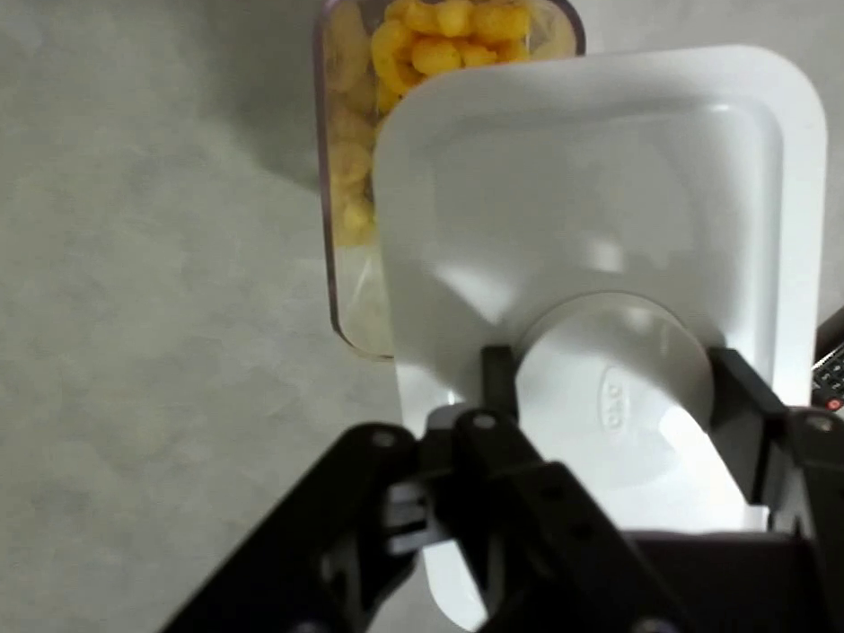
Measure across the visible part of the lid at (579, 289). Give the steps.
Actual size ~ 11.2 cm
Endpoints: (387, 289), (816, 289)
Size in the image = 816 - 387 = 429 px
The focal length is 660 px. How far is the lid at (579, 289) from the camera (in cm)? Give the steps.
Distance = focal length * actual size / size in the image = 660 * 11.2 / 429 = 17.2 cm
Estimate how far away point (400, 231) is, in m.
0.165
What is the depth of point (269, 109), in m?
0.396
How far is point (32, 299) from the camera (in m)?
0.447
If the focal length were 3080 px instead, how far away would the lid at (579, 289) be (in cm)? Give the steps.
Distance = focal length * actual size / size in the image = 3080 * 11.2 / 429 = 80.4 cm
